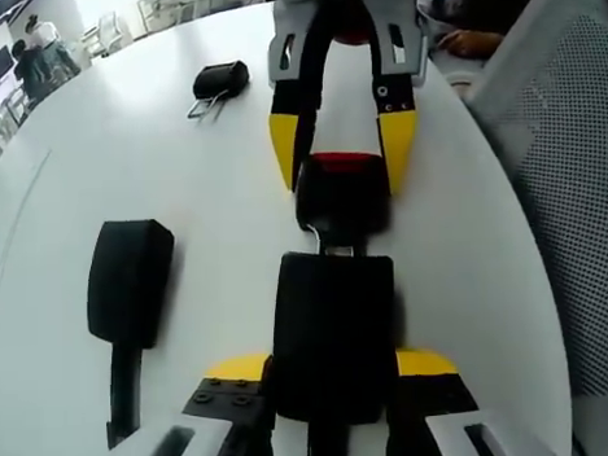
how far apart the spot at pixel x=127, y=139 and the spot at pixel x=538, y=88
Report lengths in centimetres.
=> approximately 38.9 centimeters
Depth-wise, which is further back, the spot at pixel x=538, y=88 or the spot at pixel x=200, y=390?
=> the spot at pixel x=538, y=88
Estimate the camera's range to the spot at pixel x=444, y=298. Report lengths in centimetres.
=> approximately 12.7 centimeters
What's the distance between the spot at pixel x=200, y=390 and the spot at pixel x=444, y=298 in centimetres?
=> approximately 12.1 centimeters
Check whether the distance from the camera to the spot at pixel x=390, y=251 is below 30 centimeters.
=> yep
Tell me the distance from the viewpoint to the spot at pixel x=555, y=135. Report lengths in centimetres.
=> approximately 13.0 centimeters
